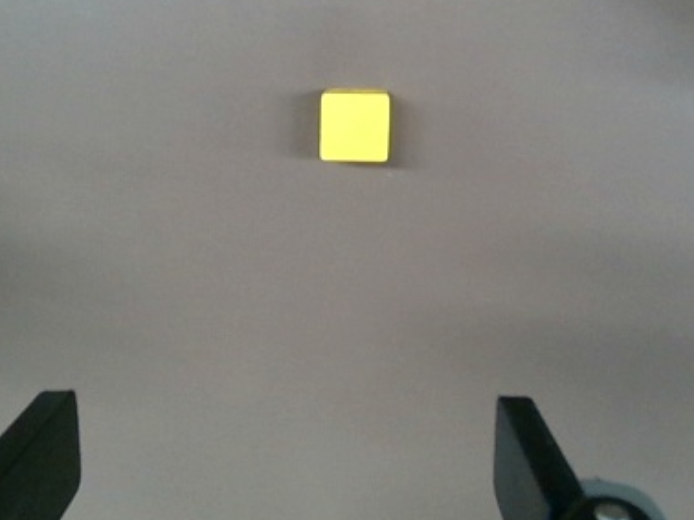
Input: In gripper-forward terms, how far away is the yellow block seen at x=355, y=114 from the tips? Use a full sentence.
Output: In the pointing direction, the distance still to close between the jaws and the yellow block seen at x=355, y=114 is 35.5 centimeters.
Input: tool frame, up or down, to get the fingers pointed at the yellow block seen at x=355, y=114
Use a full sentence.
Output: In gripper coordinates, pointing straight at the yellow block seen at x=355, y=114 requires the gripper to move up.
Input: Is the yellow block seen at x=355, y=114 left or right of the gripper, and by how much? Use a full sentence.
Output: The lateral offset of the yellow block seen at x=355, y=114 from the gripper fingertips is 2.5 centimeters right.
